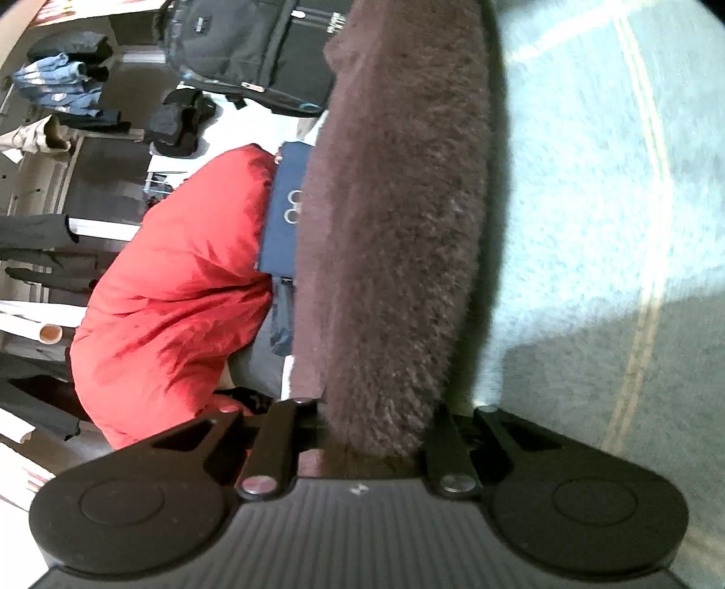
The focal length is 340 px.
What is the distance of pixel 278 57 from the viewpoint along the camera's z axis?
0.469 meters

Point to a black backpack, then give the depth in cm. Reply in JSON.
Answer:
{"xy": [254, 50], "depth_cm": 45.5}

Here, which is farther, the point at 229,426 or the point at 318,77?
the point at 318,77

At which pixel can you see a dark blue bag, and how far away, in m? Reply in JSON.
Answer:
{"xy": [283, 213], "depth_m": 0.438}

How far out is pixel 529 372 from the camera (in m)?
0.097

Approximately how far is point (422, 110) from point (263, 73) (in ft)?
1.868

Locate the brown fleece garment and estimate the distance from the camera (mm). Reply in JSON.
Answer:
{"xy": [390, 236], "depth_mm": 95}

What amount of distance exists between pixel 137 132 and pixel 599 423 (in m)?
2.820

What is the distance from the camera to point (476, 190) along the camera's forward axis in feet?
0.300

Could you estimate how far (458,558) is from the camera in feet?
0.127

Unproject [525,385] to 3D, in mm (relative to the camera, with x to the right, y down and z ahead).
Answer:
(54, 25, 98)

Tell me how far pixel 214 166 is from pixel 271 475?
1.771 ft

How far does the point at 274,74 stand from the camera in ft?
1.617

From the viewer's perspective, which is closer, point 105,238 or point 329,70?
point 329,70

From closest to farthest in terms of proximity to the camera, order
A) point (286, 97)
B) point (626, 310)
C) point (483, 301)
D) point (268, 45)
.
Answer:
point (626, 310) → point (483, 301) → point (268, 45) → point (286, 97)

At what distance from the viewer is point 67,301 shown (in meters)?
1.360

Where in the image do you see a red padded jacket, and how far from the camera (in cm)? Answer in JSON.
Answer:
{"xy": [181, 290], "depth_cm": 52.1}

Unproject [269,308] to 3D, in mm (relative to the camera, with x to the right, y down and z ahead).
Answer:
(-173, 2, 647)

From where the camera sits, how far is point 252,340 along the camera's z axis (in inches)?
24.47

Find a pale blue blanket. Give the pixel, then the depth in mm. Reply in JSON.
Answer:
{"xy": [612, 204], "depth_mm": 72}

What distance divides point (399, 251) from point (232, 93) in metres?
0.643

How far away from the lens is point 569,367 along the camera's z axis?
8.3cm
